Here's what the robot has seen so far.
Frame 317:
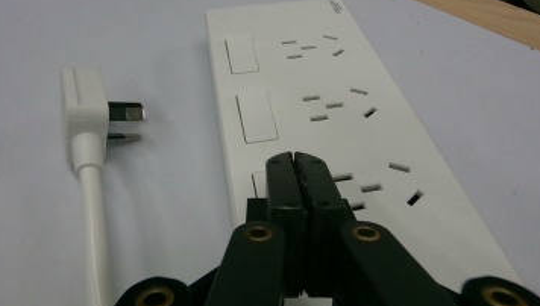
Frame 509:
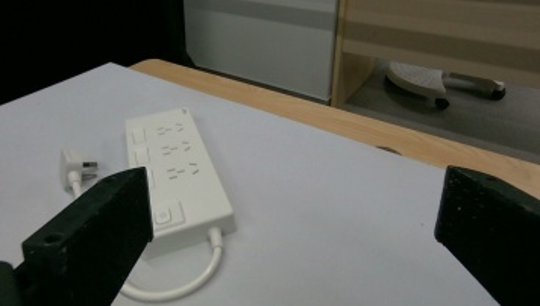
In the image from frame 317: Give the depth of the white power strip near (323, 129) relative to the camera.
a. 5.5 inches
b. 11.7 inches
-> a. 5.5 inches
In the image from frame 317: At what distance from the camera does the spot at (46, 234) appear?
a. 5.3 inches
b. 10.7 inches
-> a. 5.3 inches
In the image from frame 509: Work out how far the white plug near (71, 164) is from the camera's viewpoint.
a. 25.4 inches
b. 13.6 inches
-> b. 13.6 inches
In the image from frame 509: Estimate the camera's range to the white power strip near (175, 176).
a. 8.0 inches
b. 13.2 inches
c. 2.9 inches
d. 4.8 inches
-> b. 13.2 inches
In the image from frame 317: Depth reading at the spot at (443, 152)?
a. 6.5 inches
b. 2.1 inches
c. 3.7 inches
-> a. 6.5 inches
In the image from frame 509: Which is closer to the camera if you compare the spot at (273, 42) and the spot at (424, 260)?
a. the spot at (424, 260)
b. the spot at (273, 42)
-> a. the spot at (424, 260)
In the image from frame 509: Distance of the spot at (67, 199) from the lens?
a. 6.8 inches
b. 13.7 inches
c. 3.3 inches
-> b. 13.7 inches
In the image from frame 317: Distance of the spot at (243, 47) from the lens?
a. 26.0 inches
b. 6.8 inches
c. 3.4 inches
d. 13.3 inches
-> b. 6.8 inches
